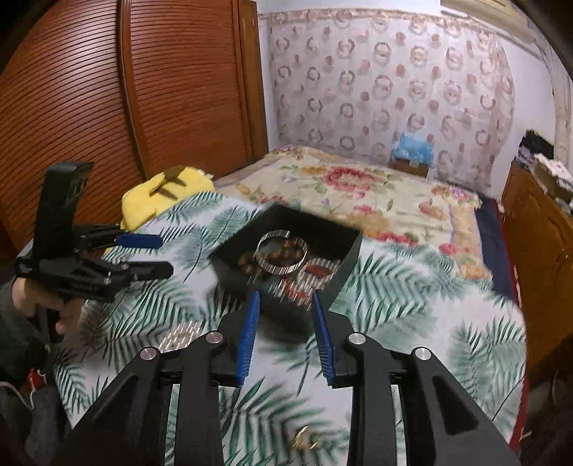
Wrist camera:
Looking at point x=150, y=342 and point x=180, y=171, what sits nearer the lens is point x=150, y=342.
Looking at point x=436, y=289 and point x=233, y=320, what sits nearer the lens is point x=233, y=320.
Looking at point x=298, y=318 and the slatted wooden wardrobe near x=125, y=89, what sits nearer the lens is point x=298, y=318.
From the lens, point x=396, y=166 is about 155 cm away.
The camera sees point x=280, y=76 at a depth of 175 cm.
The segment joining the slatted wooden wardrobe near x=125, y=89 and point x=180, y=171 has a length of 46 cm.
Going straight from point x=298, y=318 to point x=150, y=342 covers 18 cm.
